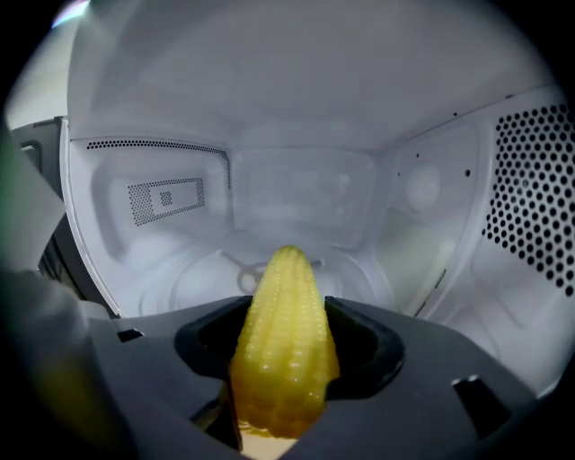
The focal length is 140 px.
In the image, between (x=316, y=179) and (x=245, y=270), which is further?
(x=316, y=179)

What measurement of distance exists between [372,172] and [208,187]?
28.6 centimetres

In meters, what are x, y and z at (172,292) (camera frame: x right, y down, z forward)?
(-0.138, 0.075, 0.124)

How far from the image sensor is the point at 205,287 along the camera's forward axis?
14.4 cm

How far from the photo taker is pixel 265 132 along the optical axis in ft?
0.523

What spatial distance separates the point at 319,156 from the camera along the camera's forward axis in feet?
0.663

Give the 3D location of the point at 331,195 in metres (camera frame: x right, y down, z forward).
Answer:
(0.075, -0.059, 0.224)

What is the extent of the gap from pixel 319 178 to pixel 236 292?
21.0cm

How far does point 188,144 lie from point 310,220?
0.239 meters

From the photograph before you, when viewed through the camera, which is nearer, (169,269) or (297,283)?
(297,283)

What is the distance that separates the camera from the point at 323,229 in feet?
0.827

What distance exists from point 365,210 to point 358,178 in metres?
0.055

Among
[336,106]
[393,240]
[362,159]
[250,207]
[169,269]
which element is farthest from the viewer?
[250,207]

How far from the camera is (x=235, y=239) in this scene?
256mm

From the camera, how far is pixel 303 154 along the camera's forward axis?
0.682 feet

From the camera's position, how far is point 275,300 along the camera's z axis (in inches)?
3.58

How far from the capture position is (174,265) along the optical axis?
162 millimetres
